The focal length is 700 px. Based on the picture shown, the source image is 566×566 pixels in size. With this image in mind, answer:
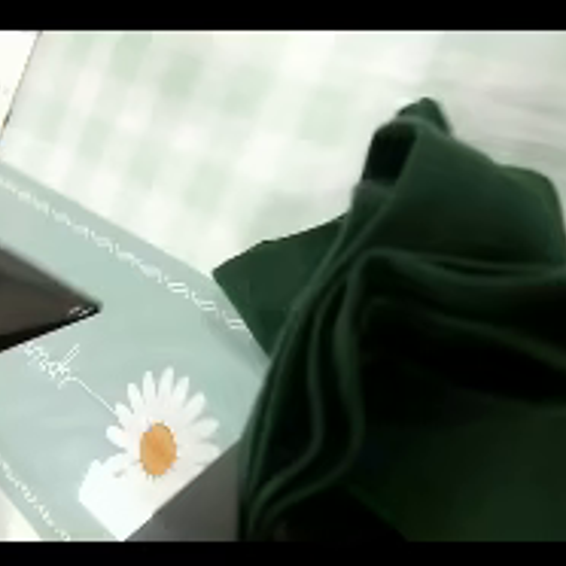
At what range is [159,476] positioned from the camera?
50.4 cm

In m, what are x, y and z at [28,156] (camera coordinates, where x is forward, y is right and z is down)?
(0.673, -0.246, -0.122)

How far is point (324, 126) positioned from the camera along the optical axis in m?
0.474

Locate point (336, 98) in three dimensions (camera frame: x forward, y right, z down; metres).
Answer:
(0.472, 0.035, -0.122)

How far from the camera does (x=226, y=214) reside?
0.507 metres

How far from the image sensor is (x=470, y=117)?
1.350ft

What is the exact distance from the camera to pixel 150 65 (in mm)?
591

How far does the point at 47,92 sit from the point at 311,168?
33.6 cm

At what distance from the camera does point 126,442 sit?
52.9cm

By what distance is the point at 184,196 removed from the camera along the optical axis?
534 mm

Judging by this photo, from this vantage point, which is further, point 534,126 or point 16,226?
point 16,226

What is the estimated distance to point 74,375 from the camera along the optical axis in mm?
577

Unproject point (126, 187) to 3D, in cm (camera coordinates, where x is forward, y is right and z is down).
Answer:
(57.4, -12.9, -7.9)

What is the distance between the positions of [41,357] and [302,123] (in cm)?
31.0

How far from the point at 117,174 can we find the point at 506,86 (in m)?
0.320

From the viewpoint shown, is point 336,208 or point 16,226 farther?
point 16,226

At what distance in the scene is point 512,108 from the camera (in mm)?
398

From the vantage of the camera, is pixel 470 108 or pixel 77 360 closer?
pixel 470 108

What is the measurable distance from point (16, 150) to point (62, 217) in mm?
121

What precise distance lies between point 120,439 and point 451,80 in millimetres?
348

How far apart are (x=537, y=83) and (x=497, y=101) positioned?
0.86 inches
